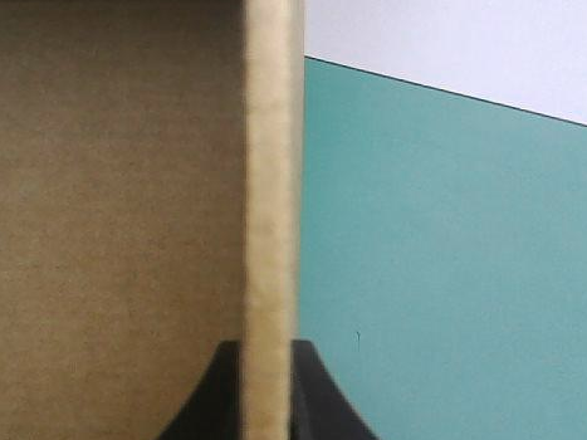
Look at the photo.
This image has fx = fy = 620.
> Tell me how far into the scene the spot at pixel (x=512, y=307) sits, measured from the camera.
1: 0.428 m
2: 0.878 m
1
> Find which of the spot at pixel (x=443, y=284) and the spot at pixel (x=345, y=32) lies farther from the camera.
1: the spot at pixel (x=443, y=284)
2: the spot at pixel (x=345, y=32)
2
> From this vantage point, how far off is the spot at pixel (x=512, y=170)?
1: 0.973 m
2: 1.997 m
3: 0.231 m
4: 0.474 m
4
